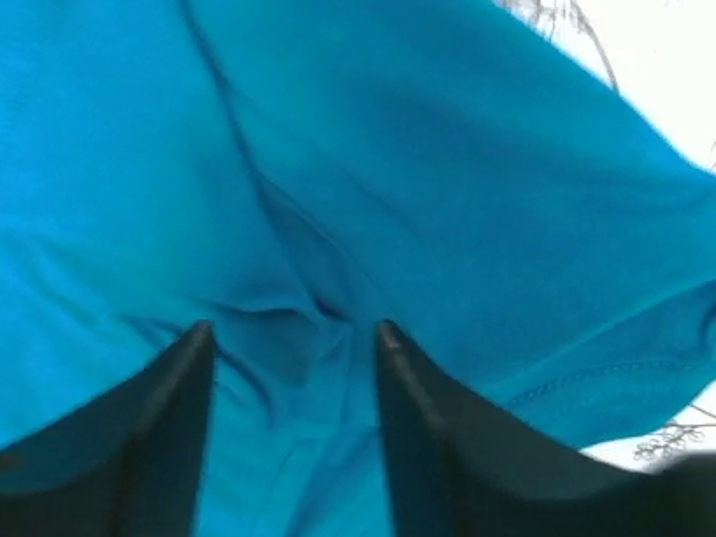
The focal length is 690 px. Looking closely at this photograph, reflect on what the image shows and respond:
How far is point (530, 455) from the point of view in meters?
0.080

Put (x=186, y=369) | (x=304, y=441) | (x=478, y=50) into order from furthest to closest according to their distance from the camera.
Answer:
(x=304, y=441), (x=478, y=50), (x=186, y=369)

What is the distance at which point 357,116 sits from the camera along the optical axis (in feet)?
0.549

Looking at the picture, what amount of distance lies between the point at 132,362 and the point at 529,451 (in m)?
0.136

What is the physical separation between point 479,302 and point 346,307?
34mm

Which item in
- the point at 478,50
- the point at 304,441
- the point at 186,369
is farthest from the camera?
the point at 304,441

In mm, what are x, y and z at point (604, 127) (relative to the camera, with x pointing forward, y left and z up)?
(161, -56, 32)

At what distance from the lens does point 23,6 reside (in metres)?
0.161

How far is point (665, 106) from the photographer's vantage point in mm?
165

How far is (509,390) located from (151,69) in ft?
0.404

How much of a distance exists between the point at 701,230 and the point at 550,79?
50mm

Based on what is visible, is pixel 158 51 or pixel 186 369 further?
pixel 158 51

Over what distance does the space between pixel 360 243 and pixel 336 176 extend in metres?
0.018

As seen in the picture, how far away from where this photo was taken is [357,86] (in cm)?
16.5

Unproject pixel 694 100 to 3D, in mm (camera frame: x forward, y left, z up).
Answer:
(164, -77, 39)

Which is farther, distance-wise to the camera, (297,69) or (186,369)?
(297,69)

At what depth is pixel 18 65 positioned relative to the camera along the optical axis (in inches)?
6.53

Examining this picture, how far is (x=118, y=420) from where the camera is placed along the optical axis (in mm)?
89

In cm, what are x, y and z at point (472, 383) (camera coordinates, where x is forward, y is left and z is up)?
(18.5, -3.0, -3.0)

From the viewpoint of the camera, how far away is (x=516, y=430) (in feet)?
0.295

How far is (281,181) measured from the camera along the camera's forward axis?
0.568 feet

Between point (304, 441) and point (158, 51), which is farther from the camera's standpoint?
point (304, 441)

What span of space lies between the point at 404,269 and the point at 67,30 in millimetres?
103
